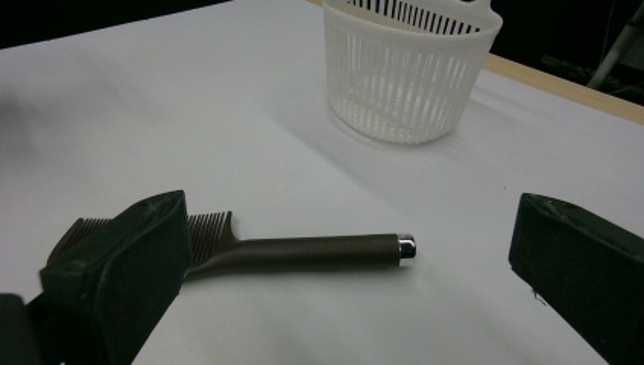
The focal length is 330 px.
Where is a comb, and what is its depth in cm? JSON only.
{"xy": [224, 254], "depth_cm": 18.8}
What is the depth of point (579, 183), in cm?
24.6
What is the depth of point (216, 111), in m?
0.32
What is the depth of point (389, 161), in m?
0.26
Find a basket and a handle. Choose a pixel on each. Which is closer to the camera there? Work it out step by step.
Basket: at (407, 47), depth ≈ 21.3 cm
Handle: at (304, 254), depth ≈ 18.4 cm
Depths: 18.4 < 21.3
Answer: handle
